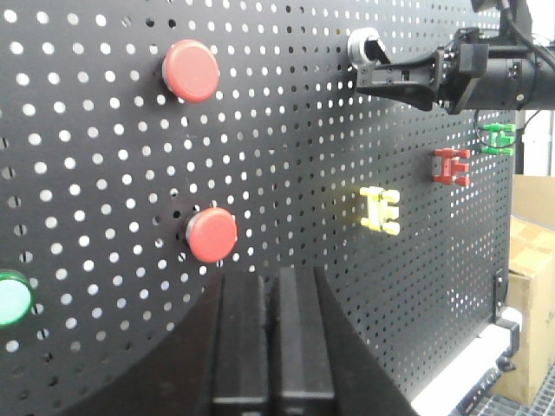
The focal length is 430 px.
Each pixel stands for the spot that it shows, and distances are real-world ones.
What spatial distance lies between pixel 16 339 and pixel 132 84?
0.538ft

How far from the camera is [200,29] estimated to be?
29.8 cm

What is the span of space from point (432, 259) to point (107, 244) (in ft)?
1.440

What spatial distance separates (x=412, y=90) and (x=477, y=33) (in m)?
0.066

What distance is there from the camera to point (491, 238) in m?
0.700

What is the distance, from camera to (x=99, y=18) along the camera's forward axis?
0.253 meters

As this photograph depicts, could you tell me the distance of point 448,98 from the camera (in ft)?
1.188

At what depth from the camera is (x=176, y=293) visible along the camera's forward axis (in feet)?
1.018

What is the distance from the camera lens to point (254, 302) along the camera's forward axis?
96 mm

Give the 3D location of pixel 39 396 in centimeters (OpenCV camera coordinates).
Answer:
(-13.5, 12.3, 25.5)

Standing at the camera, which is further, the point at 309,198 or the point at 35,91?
the point at 309,198

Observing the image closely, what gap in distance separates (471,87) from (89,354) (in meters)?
0.335

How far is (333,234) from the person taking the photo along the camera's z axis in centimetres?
42.6

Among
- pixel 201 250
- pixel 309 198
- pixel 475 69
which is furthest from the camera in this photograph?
pixel 309 198

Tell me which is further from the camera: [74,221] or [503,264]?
[503,264]

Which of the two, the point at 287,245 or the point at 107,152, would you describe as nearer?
the point at 107,152

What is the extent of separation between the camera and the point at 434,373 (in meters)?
0.608

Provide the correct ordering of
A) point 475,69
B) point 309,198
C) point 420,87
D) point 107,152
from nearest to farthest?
point 107,152 < point 475,69 < point 420,87 < point 309,198

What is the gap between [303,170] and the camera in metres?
0.388

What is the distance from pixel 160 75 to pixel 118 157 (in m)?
0.061

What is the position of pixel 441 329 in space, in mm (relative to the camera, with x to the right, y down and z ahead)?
(245, 198, 608)

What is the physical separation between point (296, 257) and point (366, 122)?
0.160m

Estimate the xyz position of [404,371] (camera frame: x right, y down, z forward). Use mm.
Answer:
(173, 231, 547)
